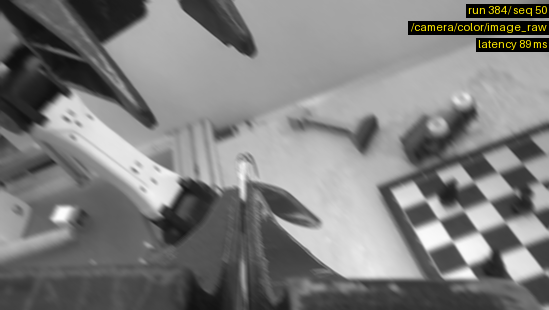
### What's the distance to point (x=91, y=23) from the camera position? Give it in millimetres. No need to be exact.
about 206 mm

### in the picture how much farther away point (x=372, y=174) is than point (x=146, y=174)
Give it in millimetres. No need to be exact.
about 147 mm

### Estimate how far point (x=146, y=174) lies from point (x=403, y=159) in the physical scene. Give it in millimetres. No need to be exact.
about 405 mm

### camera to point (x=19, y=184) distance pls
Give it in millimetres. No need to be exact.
about 916 mm

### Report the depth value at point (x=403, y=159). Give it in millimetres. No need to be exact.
about 690 mm

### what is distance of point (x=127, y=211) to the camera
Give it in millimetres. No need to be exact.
about 773 mm

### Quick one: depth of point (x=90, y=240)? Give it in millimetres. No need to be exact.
about 752 mm

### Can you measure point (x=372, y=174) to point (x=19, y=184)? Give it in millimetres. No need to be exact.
about 781 mm

